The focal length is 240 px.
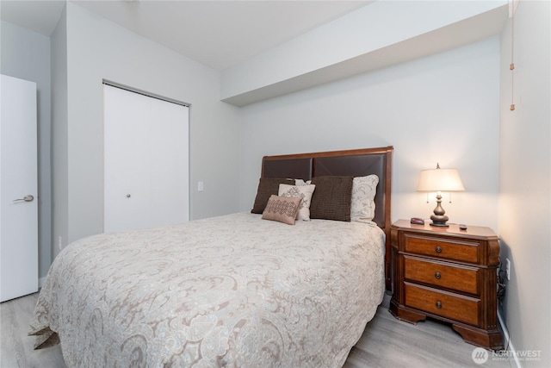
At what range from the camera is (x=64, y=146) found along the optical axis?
7.32 feet

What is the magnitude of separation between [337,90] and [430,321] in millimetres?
2427

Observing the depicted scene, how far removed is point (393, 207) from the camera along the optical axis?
244cm

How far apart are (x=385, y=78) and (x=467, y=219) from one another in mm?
1555

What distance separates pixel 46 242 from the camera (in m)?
2.64

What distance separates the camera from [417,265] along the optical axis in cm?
190

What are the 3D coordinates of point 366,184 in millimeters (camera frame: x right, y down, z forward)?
(885, 0, 2338)

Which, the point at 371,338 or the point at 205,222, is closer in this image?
the point at 371,338

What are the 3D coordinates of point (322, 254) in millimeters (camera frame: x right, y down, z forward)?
(262, 394, 1341)

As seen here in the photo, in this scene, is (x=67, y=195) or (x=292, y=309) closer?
(x=292, y=309)

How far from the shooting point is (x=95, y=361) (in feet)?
2.88

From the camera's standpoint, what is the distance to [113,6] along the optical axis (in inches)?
86.4

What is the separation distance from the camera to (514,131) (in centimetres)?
158

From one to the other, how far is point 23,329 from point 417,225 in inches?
126

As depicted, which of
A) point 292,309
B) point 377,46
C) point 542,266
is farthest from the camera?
point 377,46

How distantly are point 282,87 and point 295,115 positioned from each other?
15.3 inches

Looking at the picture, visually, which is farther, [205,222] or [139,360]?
[205,222]

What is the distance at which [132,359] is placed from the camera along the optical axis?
0.72 meters

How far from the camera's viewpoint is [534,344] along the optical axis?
1.19 meters

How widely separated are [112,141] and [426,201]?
125 inches

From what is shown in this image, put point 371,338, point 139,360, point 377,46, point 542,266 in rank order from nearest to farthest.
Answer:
point 139,360 → point 542,266 → point 371,338 → point 377,46

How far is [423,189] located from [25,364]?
299 cm

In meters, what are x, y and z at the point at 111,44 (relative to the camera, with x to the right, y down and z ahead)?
(-1.64, -1.39, 2.40)
